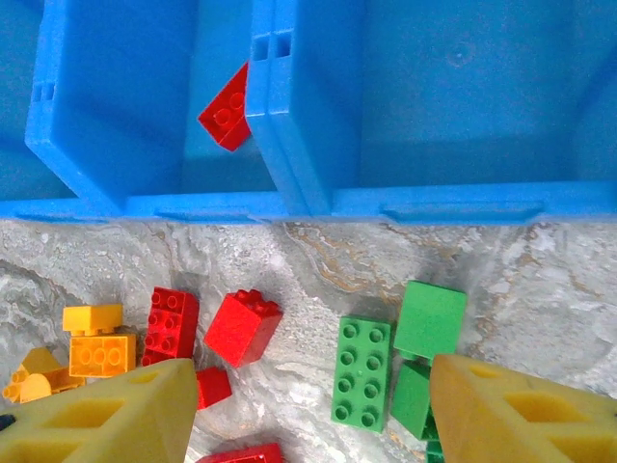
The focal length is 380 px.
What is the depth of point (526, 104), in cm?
22.4
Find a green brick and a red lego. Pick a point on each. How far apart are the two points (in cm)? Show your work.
Green brick: pixel (364, 340), depth ≈ 22.7 cm
Red lego: pixel (243, 327), depth ≈ 24.4 cm
Offset across the image ≈ 7.6 cm
Depth offset = 24.4 - 22.7 = 1.7 cm
Distance = √(offset across the image² + depth offset²) = √(7.6² + 1.7²) = 7.8 cm
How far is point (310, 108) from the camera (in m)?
0.178
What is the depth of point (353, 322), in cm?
23.1
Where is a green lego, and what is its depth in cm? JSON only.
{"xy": [412, 412], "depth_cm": 20.7}
